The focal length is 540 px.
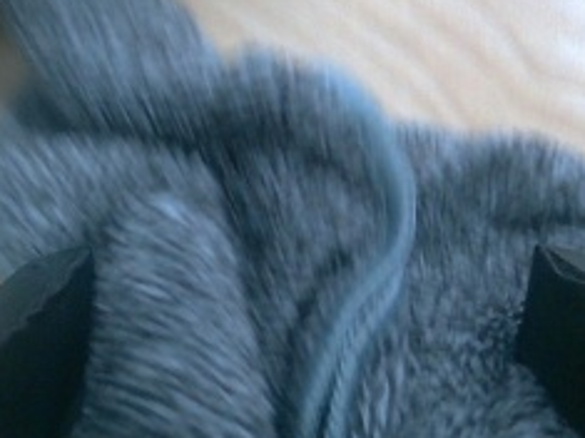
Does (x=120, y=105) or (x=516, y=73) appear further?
(x=516, y=73)

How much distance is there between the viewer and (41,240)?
95mm

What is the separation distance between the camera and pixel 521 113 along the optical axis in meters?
0.141

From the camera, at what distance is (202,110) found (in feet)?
0.334

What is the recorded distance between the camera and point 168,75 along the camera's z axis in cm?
10.4

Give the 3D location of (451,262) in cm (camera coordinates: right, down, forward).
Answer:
(2.8, 0.8, 9.8)

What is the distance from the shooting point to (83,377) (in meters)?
0.085

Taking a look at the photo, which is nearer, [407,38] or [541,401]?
[541,401]

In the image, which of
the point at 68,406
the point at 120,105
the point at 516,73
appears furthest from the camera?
the point at 516,73

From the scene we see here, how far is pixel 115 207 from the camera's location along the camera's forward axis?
0.316 ft

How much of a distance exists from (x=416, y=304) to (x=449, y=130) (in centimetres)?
5.6

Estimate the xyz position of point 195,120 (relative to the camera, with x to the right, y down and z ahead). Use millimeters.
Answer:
(-18, -18, 102)

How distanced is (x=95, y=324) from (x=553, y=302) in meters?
0.075

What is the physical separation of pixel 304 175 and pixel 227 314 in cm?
2.8

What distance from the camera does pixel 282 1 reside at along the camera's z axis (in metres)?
0.148

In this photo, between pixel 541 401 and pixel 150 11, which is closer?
pixel 541 401

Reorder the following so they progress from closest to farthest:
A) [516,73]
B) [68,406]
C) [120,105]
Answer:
[68,406], [120,105], [516,73]

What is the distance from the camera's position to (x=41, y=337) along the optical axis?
7.2cm

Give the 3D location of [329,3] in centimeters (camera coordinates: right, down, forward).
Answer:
(1.0, -5.8, 14.8)

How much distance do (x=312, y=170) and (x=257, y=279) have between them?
0.022 meters

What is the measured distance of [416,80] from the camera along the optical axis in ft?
0.465

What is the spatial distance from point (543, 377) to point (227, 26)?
0.362 feet

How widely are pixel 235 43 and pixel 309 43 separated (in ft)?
0.064
